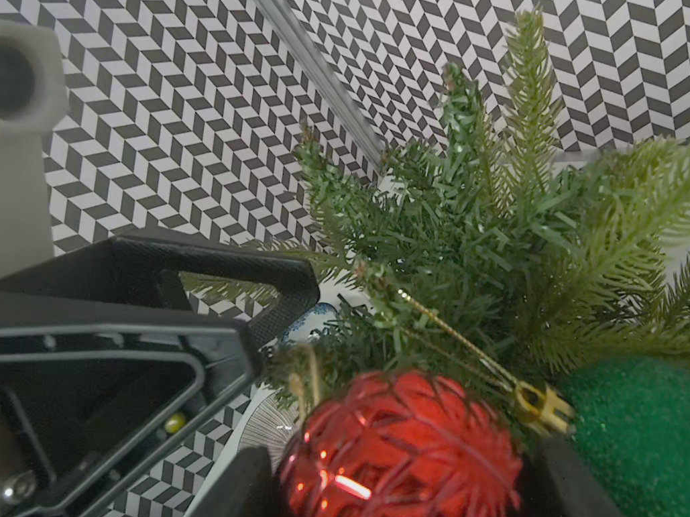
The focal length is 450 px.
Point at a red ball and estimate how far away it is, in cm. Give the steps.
Pixel: (402, 463)
Edge pixels: (281, 485), (513, 485)
Size in pixels = 513 - 281 = 232 px
Physical size ~ 3.8 cm
Depth = focal length * physical size / size in pixels = 450 * 3.8 / 232 = 7.4 cm
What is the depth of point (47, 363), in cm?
12.5
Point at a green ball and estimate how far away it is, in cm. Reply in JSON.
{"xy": [670, 446], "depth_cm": 10.8}
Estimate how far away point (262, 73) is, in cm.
76.5
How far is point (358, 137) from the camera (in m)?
0.89
